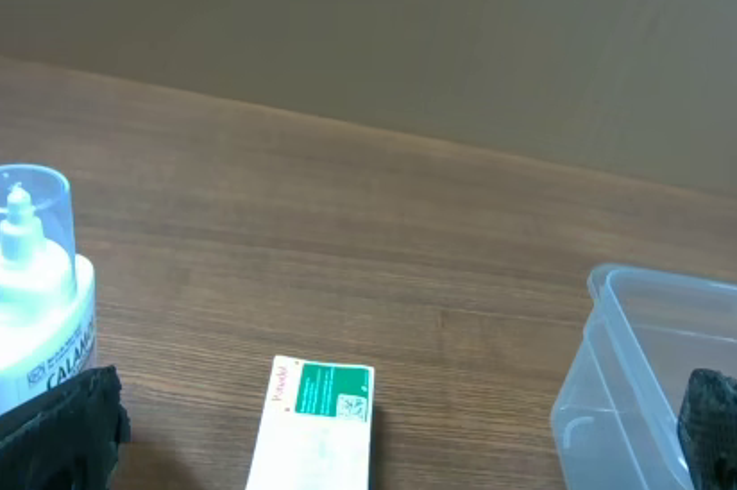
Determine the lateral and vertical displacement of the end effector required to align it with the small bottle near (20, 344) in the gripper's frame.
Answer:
It's 12.4 cm to the left and 5.3 cm down in the gripper's frame.
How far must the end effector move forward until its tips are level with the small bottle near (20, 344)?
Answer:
About 7.4 cm, forward only.
